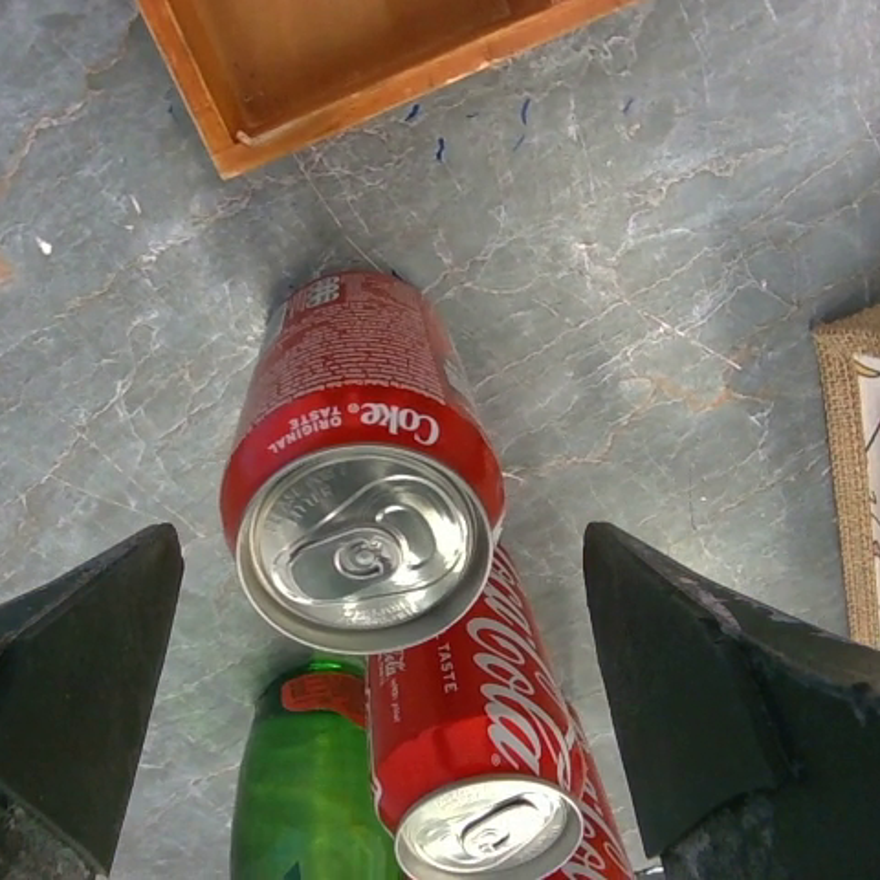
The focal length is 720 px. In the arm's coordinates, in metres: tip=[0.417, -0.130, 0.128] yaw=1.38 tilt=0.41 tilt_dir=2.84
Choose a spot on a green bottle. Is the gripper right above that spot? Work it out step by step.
Green bottle: pixel (307, 824)
Spot straight below the gripper: (377, 531)
Gap right in the image ≈ -0.024 m
Gap up in the image ≈ -0.148 m
Image right, in the arm's axes = (cos(yaw), sin(yaw)) = (cos(1.38), sin(1.38)) = (0.190, 0.982)
Image up, in the arm's axes = (-sin(yaw), cos(yaw)) = (-0.982, 0.190)
Move = gap right × image right + gap up × image up = -0.024 × (0.190, 0.982) + (-0.148) × (-0.982, 0.190) = (0.141, -0.052) m
Target = tip + move = (0.417, -0.130) + (0.141, -0.052) = (0.558, -0.182) m
Distance to move = √(0.141² + (-0.052)²) = 0.150 m
Lined up (within 0.02 m)? 0.150 ≥ 0.02, so no
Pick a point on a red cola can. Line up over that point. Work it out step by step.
Red cola can: pixel (363, 495)
Spot straight below the gripper: (377, 531)
Gap right in the image ≈ -0.003 m
Gap up in the image ≈ 0.010 m
Image right, in the arm's axes = (cos(yaw), sin(yaw)) = (cos(1.38), sin(1.38)) = (0.190, 0.982)
Image up, in the arm's axes = (-sin(yaw), cos(yaw)) = (-0.982, 0.190)
Move = gap right × image right + gap up × image up = -0.003 × (0.190, 0.982) + 0.010 × (-0.982, 0.190) = (-0.010, -0.001) m
Target = tip + move = (0.417, -0.130) + (-0.010, -0.001) = (0.407, -0.131) m
Distance to move = √((-0.010)² + (-0.001)²) = 0.010 m
Already lined up (within 0.02 m)? 0.010 < 0.02, so yes
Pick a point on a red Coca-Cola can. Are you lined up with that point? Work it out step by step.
Red Coca-Cola can: pixel (473, 734)
Spot straight below the gripper: (377, 531)
Gap right in the image ≈ 0.026 m
Gap up in the image ≈ -0.077 m
Image right, in the arm's axes = (cos(yaw), sin(yaw)) = (cos(1.38), sin(1.38)) = (0.190, 0.982)
Image up, in the arm's axes = (-sin(yaw), cos(yaw)) = (-0.982, 0.190)
Move = gap right × image right + gap up × image up = 0.026 × (0.190, 0.982) + (-0.077) × (-0.982, 0.190) = (0.081, 0.011) m
Target = tip + move = (0.417, -0.130) + (0.081, 0.011) = (0.498, -0.119) m
Distance to move = √(0.081² + 0.011²) = 0.082 m
Lined up (within 0.02 m)? 0.082 ≥ 0.02, so no
